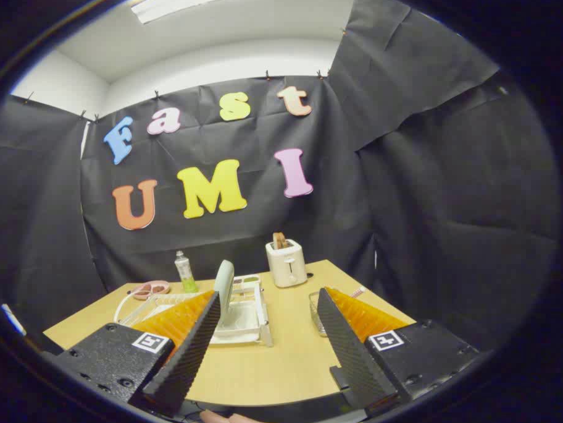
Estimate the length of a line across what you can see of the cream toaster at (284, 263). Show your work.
Actual span ≈ 12.9 cm
Endpoints: (269, 266), (304, 260)
Span in the image = √((304 - 269)² + (266 - 260)²) = 36 px
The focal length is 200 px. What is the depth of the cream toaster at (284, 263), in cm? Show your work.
Depth = focal length × actual span / span in the image = 200 × 12.9 / 36 = 71.7 cm
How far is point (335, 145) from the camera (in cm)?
108.6
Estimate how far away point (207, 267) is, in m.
0.996
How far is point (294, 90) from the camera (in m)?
1.096
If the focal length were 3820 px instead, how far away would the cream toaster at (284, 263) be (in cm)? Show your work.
Depth = focal length × actual span / span in the image = 3820 × 12.9 / 36 = 1368.8 cm
